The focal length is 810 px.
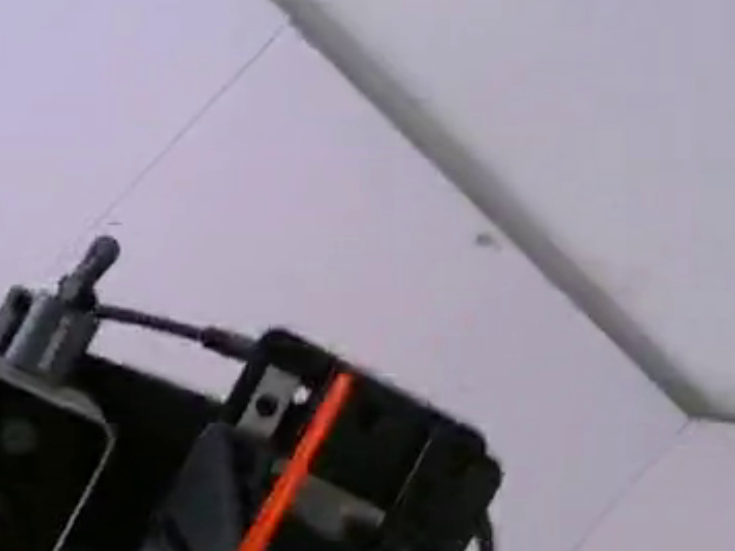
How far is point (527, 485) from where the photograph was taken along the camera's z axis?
2.840 ft

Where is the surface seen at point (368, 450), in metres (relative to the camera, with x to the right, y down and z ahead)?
(0.000, 0.042, 0.195)

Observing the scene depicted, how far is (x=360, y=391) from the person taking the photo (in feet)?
0.644

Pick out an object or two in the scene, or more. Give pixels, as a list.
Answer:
- tie (265, 521)

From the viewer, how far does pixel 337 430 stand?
0.638 feet

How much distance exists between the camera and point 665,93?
0.602m

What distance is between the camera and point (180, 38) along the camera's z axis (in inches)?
32.92

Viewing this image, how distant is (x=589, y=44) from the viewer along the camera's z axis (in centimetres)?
62.1

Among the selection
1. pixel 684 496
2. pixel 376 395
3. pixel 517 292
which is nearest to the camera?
pixel 376 395

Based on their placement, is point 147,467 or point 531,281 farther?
point 531,281

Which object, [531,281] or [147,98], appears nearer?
[147,98]

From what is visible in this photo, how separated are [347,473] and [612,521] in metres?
0.757

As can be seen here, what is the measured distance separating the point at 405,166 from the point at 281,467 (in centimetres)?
71.6

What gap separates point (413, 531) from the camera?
0.183 metres

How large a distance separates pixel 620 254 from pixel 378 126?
273 mm

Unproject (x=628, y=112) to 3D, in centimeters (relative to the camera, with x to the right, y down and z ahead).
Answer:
(19.1, -11.9, 64.3)

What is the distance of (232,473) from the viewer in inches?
6.51

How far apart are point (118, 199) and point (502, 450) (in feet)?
1.564
